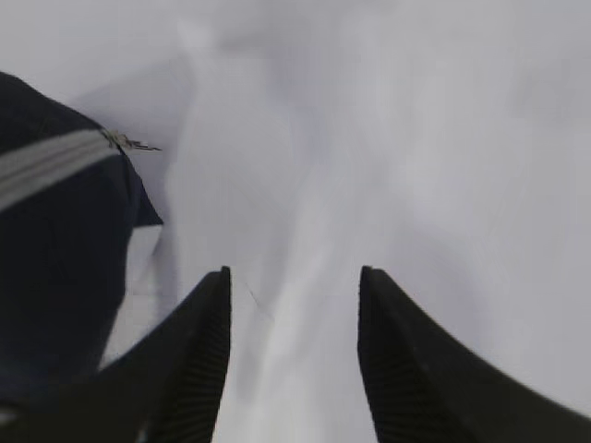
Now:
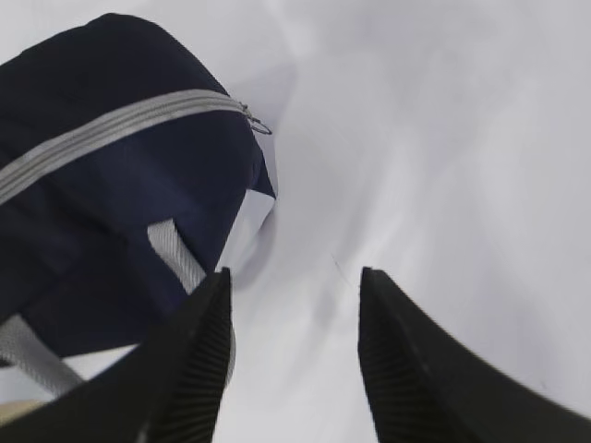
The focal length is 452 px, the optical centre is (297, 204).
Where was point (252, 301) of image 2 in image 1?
hidden
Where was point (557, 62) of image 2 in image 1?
[486, 21]
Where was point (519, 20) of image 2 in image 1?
out of view
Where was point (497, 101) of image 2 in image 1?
[424, 73]
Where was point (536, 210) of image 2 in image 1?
[481, 199]
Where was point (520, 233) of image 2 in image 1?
[465, 227]
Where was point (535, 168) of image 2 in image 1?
[474, 149]
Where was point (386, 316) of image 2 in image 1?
on the gripper
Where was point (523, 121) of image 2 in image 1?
[455, 95]
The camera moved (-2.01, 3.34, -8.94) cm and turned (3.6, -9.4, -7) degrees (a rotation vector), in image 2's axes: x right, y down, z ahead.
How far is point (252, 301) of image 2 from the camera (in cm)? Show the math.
Same point in image 1: hidden, so can't triangulate
Depth by eye ≈ 42.4 cm
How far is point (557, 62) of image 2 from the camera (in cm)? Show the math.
Same point in image 1: (486, 21)
Lens distortion: small
Corrected for the turn = (486, 21) rotated by (-3.6, 9.4, 7) degrees = (596, 69)
Shift in x = 596 - 557 = 39 px
Pixels from centre = 596 - 297 = 299 px
Depth = (focal length × move right - pixels from centre × move ahead) / shift = (452 × (-2.01) - 299 × (-8.94)) / 39 = (-908.52 - (-2673.06)) / 39 = 1764.54 / 39 = 45.2 cm
